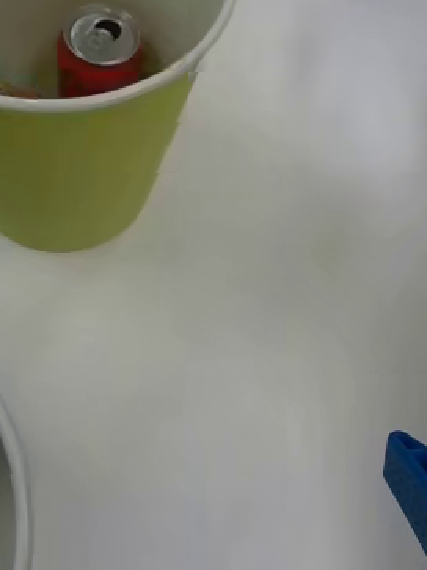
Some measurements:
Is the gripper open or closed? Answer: Can't tell; only one finger shows
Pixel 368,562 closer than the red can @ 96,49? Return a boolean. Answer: false
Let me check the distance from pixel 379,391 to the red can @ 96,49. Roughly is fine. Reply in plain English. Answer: About 0.35 meters apart.
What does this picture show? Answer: A green bucket-like container with a red can inside stands on a white surface, with the rim of another container at the left edge and a blue gripper part at the right.
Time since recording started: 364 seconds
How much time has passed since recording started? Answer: 364 seconds
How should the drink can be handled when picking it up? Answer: Grip it gently and keep it upright, since it is opened and could dent or spill.
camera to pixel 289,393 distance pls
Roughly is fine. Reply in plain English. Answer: Pixel 289,393 sits about 0.50 meters away.
